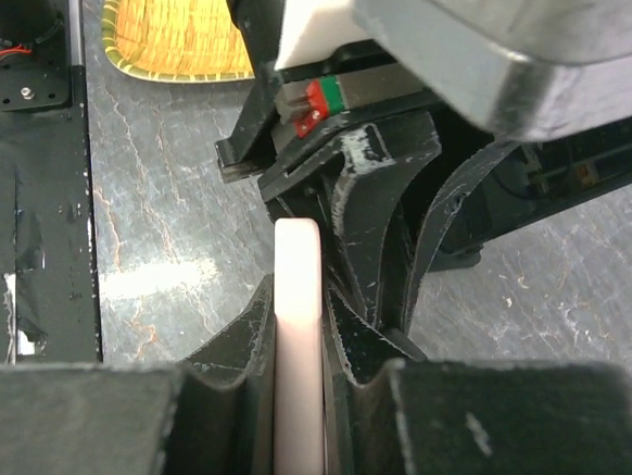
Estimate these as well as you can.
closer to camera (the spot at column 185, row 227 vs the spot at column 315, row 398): The spot at column 315, row 398.
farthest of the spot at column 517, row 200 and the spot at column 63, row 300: The spot at column 63, row 300.
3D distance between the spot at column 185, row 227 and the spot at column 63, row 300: 11 cm.
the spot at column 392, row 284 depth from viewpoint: 16 cm.
